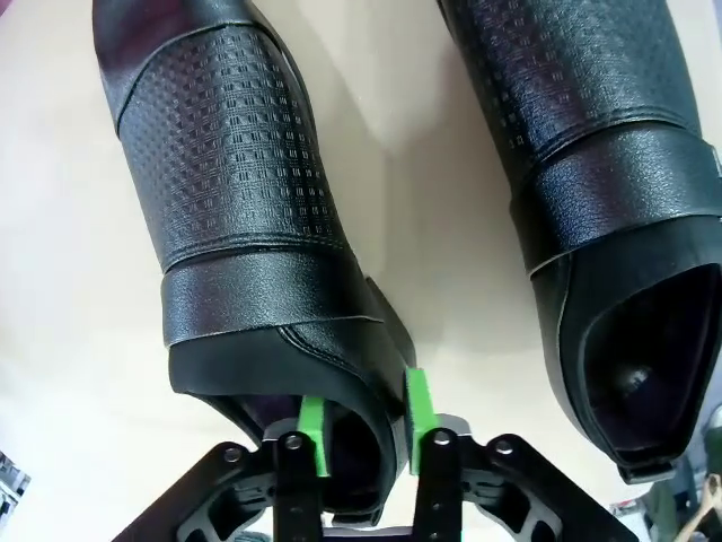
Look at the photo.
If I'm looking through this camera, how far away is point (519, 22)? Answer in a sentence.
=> I'd estimate 93 millimetres.
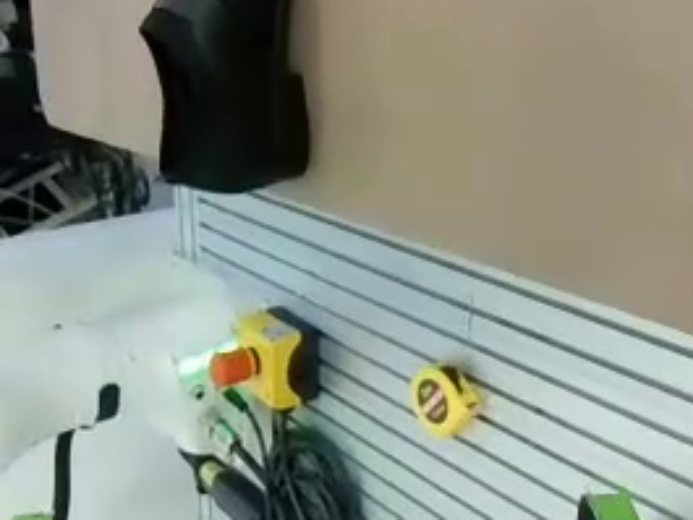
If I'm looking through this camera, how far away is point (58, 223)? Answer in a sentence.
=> I'd estimate 3613 millimetres.
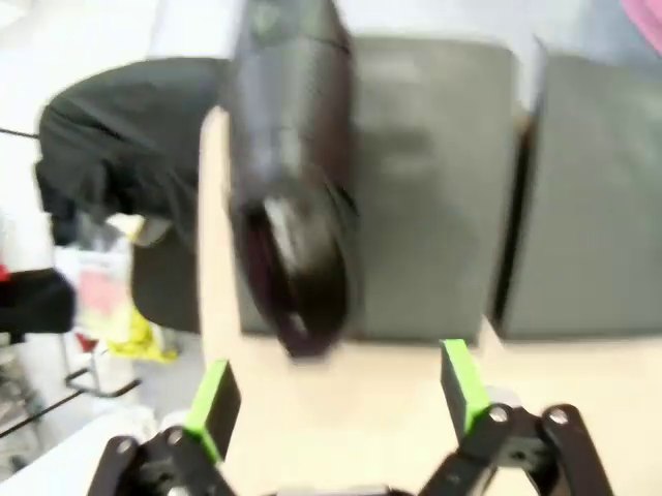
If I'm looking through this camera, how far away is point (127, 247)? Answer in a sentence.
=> I'd estimate 1278 millimetres.
